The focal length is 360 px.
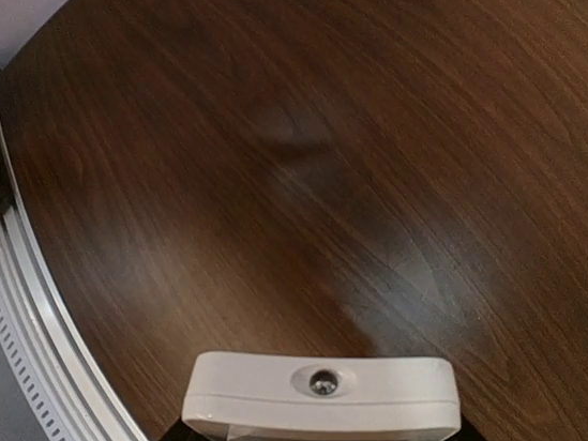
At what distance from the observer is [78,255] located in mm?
315

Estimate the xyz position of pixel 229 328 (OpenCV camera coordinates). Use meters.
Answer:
(-0.051, 0.084, 0.275)

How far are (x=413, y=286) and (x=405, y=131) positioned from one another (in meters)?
0.123

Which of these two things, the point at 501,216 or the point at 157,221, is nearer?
the point at 501,216

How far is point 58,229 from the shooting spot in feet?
1.072

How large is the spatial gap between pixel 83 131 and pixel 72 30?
18.5cm

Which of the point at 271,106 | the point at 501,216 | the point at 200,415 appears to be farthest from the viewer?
the point at 271,106

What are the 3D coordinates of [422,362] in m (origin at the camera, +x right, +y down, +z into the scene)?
(0.028, 0.031, 0.072)

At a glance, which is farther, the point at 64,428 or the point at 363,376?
the point at 64,428

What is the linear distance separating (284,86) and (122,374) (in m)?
0.296

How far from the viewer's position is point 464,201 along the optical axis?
259 mm

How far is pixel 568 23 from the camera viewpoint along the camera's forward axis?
0.267m

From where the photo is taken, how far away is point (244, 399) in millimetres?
69

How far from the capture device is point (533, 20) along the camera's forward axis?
0.902 feet

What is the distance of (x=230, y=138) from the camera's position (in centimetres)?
30.5

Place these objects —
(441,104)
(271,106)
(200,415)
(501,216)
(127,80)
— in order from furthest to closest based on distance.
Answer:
(127,80) > (271,106) > (441,104) > (501,216) > (200,415)

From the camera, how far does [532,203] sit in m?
0.248

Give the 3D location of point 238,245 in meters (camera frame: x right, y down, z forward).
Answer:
(-0.044, 0.020, 0.286)

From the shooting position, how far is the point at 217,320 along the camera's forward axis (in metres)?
0.278

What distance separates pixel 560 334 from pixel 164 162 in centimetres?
37.0

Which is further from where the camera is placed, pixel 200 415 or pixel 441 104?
pixel 441 104

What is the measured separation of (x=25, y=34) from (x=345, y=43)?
0.507 metres

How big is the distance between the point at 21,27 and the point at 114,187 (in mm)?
398
